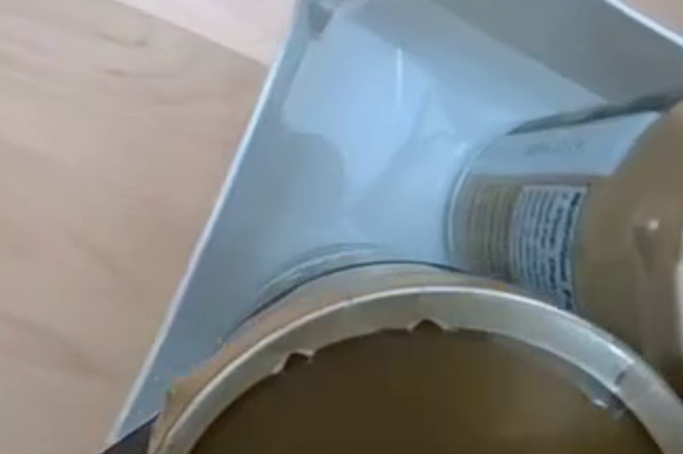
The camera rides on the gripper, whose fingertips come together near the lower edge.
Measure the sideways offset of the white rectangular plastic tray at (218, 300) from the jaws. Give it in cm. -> For the white rectangular plastic tray at (218, 300): 4.3 centimetres to the left.
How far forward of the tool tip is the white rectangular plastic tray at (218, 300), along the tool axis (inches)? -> 3.8 inches from the fingertips.
